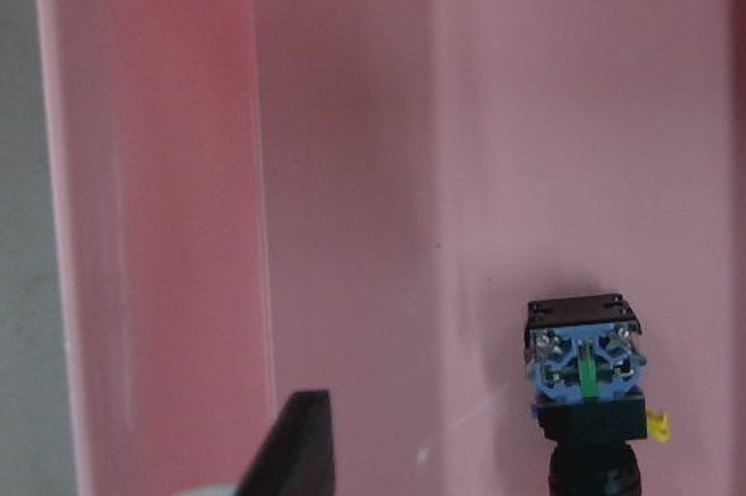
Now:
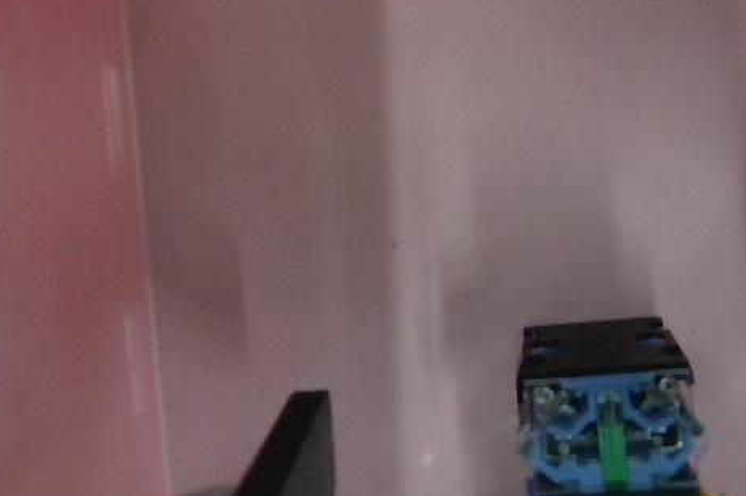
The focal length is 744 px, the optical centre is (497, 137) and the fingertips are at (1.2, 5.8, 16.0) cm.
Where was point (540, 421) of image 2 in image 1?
[540, 357]
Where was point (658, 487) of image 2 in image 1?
[618, 400]
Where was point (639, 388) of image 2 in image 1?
[605, 334]
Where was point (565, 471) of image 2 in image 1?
[557, 390]
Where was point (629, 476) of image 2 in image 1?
[599, 393]
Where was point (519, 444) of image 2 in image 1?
[526, 373]
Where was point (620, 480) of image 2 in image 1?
[593, 396]
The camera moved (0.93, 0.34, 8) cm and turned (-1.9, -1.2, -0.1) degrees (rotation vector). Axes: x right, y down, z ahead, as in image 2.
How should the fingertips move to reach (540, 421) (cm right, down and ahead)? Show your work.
Same point in image 1: (540, 357)
Lens distortion: small
With the camera's turn undone = (540, 357) rotated by (1.9, 1.2, 0.1) degrees = (555, 331)
Disparity in y = 331 − 421 = -90 px
Pixels from centre = 331 − 137 = 194 px
Depth = (focal length × move down − pixels from centre × move ahead) / disparity = (744 × 0.34 − 194 × 8) / (-90) = (252.96 − 1552) / (-90) = -1299.04 / (-90) = 14.4 cm
Right of the camera = (x − centre x) × depth / focal length = (540 − 497) × 14.4 / 744 = 0.8 cm
Down from the camera = (y − centre y) × depth / focal length = (421 − 137) × 14.4 / 744 = 5.5 cm
Offset = (right, down, depth) − fingertips = (0.8, 5.5, 14.4) − (1.2, 5.8, 16.0) = (-0.4, -0.3, -1.6) cm
Between the fingers? yes
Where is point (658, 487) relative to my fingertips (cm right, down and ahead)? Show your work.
Same point in image 1: (618, 400)
Lens distortion: small
With the camera's turn undone = (618, 400) rotated by (1.9, 1.2, 0.1) degrees = (632, 374)
Disparity in y = 374 − 487 = -113 px
Pixels from centre = 374 − 137 = 237 px
Depth = (focal length × move down − pixels from centre × move ahead) / disparity = (744 × 0.34 − 237 × 8) / (-113) = (252.96 − 1896) / (-113) = -1643.04 / (-113) = 14.5 cm
Right of the camera = (x − centre x) × depth / focal length = (658 − 497) × 14.5 / 744 = 3.1 cm
Down from the camera = (y − centre y) × depth / focal length = (487 − 137) × 14.5 / 744 = 6.8 cm
Offset = (right, down, depth) − fingertips = (3.1, 6.8, 14.5) − (1.2, 5.8, 16.0) = (1.9, 1.0, -1.5) cm
Between the fingers? maybe
